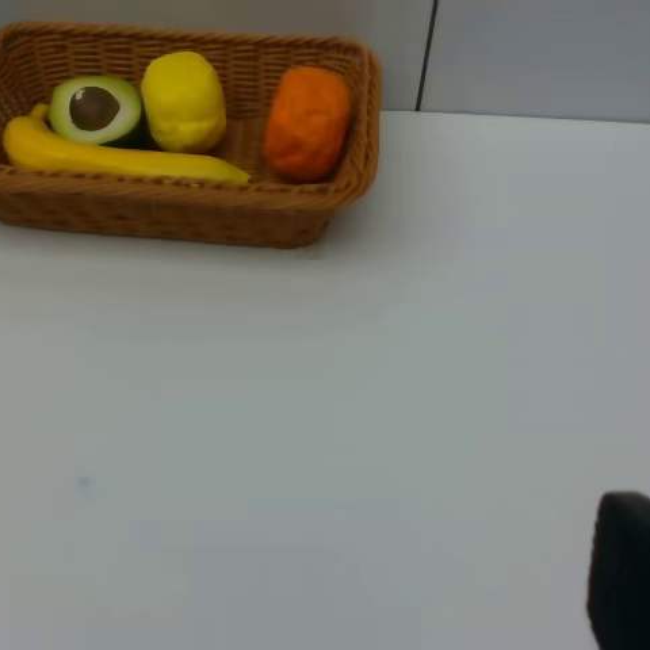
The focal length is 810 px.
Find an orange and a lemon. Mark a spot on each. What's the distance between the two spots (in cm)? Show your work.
Orange: pixel (308, 122), depth ≈ 53.4 cm
Lemon: pixel (184, 100), depth ≈ 55.6 cm
Gap in the image plane ≈ 8.5 cm
Depth gap = 55.6 - 53.4 = 2.2 cm
Straight-line distance = sqrt(gap in the image plane^2 + depth gap^2) = sqrt(8.5^2 + 2.2^2) = 8.8 cm
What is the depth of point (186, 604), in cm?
38.8
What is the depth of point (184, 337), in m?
0.51
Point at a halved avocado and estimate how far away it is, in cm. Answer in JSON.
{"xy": [96, 109], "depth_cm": 57.1}
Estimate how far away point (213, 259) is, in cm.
55.5
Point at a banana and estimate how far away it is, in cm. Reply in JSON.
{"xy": [118, 157], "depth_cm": 54.8}
